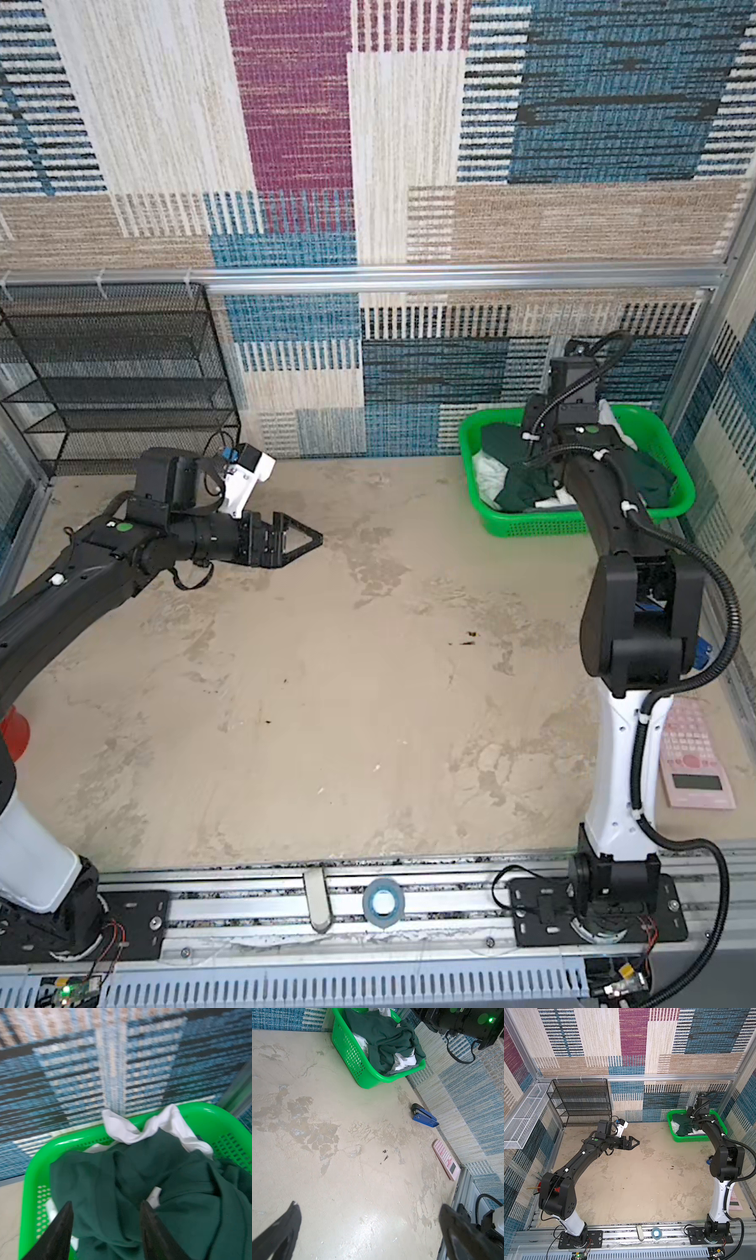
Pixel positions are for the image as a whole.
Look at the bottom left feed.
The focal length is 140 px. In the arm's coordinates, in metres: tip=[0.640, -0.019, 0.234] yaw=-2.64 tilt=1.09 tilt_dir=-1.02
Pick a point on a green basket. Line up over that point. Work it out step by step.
Green basket: pixel (34, 1174)
Going straight down, the gripper lands at: (111, 1223)
Error right in the picture ≈ -0.130 m
Error up in the picture ≈ 0.071 m
Picture right, in the arm's axes = (cos(yaw), sin(yaw)) = (cos(-2.64), sin(-2.64)) = (-0.877, -0.481)
Picture up, in the arm's axes = (-sin(yaw), cos(yaw)) = (0.481, -0.877)
Move = error right · picture right + error up · picture up = -0.130 · (-0.877, -0.481) + 0.071 · (0.481, -0.877) = (0.148, 0.000) m
Target = tip + move = (0.640, -0.019) + (0.148, 0.000) = (0.788, -0.019) m
Length of the move = √(0.148² + 0.000²) = 0.148 m
Lined up to begin with (within 0.02 m)? 0.148 ≥ 0.02, so no
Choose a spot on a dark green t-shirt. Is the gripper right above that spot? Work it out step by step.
Dark green t-shirt: pixel (125, 1178)
Going straight down, the gripper lands at: (111, 1223)
Error right in the picture ≈ 0.019 m
Error up in the picture ≈ 0.051 m
Picture right, in the arm's axes = (cos(yaw), sin(yaw)) = (cos(-2.64), sin(-2.64)) = (-0.877, -0.481)
Picture up, in the arm's axes = (-sin(yaw), cos(yaw)) = (0.481, -0.877)
Move = error right · picture right + error up · picture up = 0.019 · (-0.877, -0.481) + 0.051 · (0.481, -0.877) = (0.008, -0.054) m
Target = tip + move = (0.640, -0.019) + (0.008, -0.054) = (0.648, -0.073) m
Length of the move = √(0.008² + (-0.054)²) = 0.055 m
Lined up (within 0.02 m)? 0.055 ≥ 0.02, so no
